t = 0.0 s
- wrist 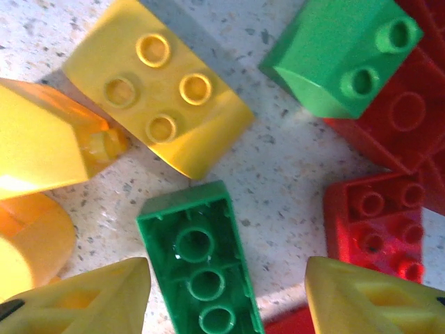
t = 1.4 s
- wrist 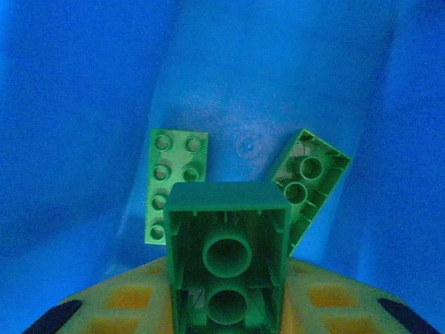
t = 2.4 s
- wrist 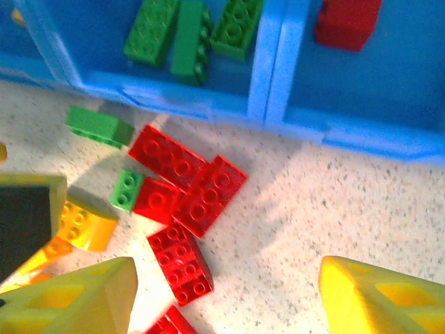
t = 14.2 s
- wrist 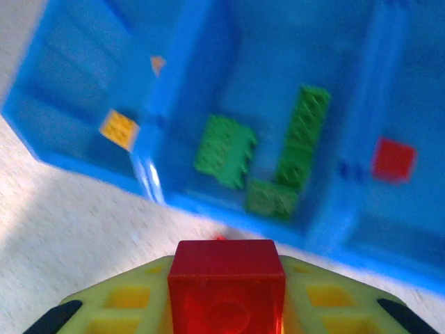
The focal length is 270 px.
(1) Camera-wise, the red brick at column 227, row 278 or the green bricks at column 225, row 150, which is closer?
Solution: the red brick
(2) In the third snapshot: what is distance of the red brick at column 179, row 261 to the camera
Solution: around 220 millimetres
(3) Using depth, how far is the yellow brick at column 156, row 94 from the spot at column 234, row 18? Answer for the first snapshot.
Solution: around 44 millimetres
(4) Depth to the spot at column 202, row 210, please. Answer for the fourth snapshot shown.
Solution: around 254 millimetres
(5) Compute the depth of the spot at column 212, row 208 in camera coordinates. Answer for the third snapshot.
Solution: around 221 millimetres
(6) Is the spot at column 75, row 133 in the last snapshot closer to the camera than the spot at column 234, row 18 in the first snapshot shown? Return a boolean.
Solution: false
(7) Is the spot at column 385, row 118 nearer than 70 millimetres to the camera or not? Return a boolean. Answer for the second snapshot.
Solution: false
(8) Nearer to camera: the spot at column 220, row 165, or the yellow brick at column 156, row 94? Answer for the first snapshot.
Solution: the yellow brick at column 156, row 94
